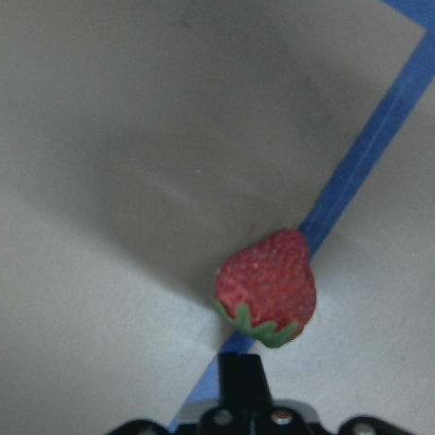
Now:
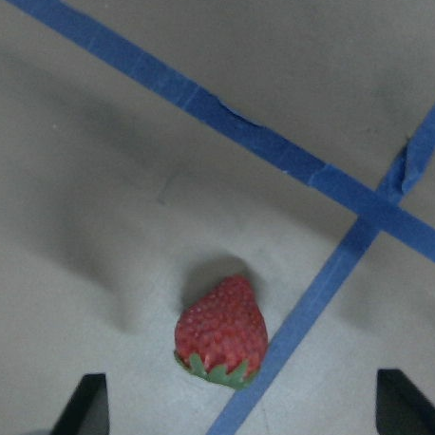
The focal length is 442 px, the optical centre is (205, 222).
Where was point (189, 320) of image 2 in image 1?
moved
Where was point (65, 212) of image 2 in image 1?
[72, 44]
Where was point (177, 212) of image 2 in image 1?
[206, 37]
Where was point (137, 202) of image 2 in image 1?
[157, 27]
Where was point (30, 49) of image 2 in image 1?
out of view
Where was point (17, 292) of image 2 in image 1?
[24, 149]
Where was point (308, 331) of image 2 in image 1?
[362, 183]
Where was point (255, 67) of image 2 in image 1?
out of view
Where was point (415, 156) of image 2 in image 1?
out of view
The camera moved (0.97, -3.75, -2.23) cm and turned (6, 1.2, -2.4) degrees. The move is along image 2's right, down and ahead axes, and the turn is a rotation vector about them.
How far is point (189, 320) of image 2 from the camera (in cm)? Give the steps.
Match in image 1: it moved, so can't triangulate
Estimated depth ≈ 15.4 cm
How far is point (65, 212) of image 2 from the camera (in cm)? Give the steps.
Match in image 1: (72, 44)
Lens distortion: small
Corrected for the turn = (72, 44) rotated by (-6, -1.2, 2.4) degrees = (73, 90)
Parallax in y = 90 − 212 = -122 px
Pixels from centre = 90 − 222 = -132 px
Depth = (focal length × move down − pixels from centre × move ahead) / parallax = (442 × (-3.75) − (-132) × (-2.23)) / (-122) = (-1657.5 − 294.36) / (-122) = -1951.86 / (-122) = 16.0 cm
